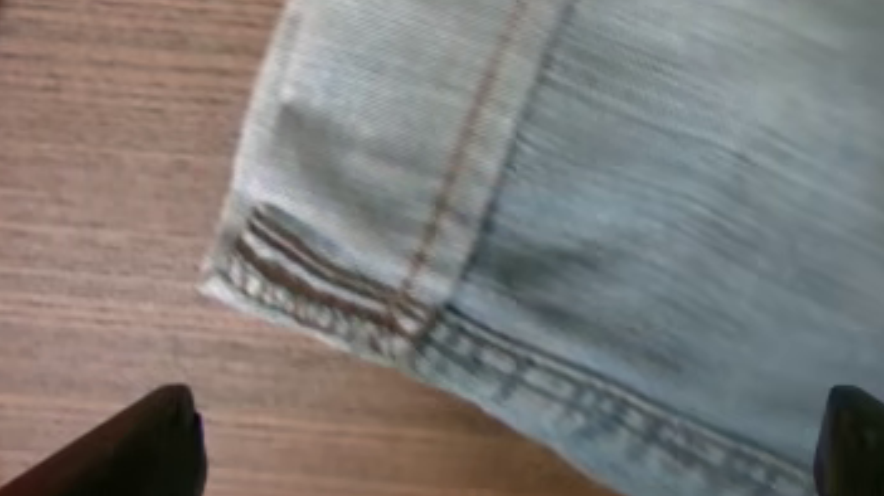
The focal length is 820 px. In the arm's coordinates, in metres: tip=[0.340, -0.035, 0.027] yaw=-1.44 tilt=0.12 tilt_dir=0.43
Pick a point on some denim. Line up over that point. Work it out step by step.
Denim: at (787, 94)
Going straight down, the gripper lands at: (522, 263)
Offset right in the picture ≈ 0.039 m
Offset up in the picture ≈ 0.029 m
Picture right, in the arm's axes = (cos(yaw), sin(yaw)) = (cos(-1.44), sin(-1.44)) = (0.130, -0.991)
Picture up, in the arm's axes = (-sin(yaw), cos(yaw)) = (0.991, 0.130)
Move = offset right × picture right + offset up × picture up = 0.039 × (0.130, -0.991) + 0.029 × (0.991, 0.130) = (0.034, -0.035) m
Target = tip + move = (0.340, -0.035) + (0.034, -0.035) = (0.374, -0.070) m
Length of the move = √(0.034² + (-0.035)²) = 0.049 m
Lined up before the move (within 0.02 m)? 0.049 ≥ 0.02, so no
